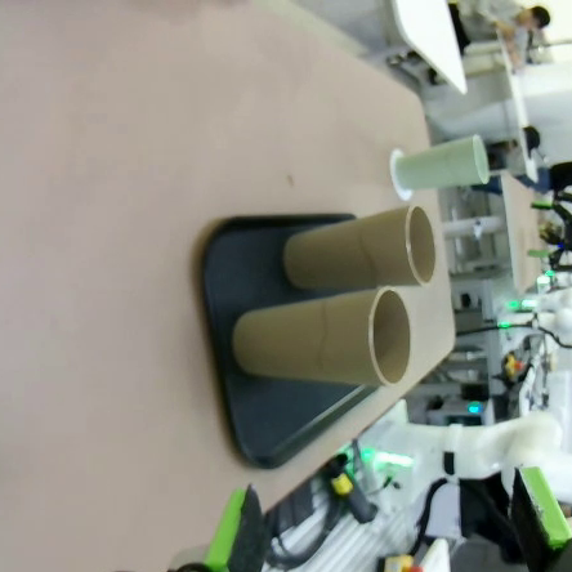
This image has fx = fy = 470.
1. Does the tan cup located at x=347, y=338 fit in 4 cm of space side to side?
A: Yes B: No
B
